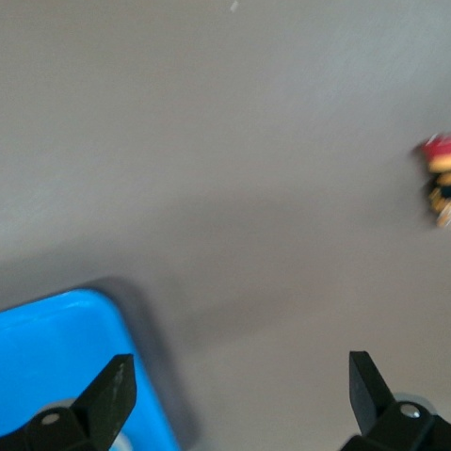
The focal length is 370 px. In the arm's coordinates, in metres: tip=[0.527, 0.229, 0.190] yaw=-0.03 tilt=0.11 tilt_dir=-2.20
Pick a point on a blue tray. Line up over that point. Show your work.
Blue tray: pixel (34, 354)
Where the gripper would land: (265, 246)
Error right in the picture ≈ -0.245 m
Error up in the picture ≈ -0.116 m
Picture right, in the arm's axes = (cos(yaw), sin(yaw)) = (cos(-0.03), sin(-0.03)) = (1.000, -0.030)
Picture up, in the arm's axes = (-sin(yaw), cos(yaw)) = (0.030, 1.000)
Move = error right × picture right + error up × picture up = -0.245 × (1.000, -0.030) + (-0.116) × (0.030, 1.000) = (-0.248, -0.109) m
Target = tip + move = (0.527, 0.229) + (-0.248, -0.109) = (0.279, 0.120) m
Length of the move = √((-0.248)² + (-0.109)²) = 0.271 m
Lined up before the move (within 0.02 m)? 0.271 ≥ 0.02, so no
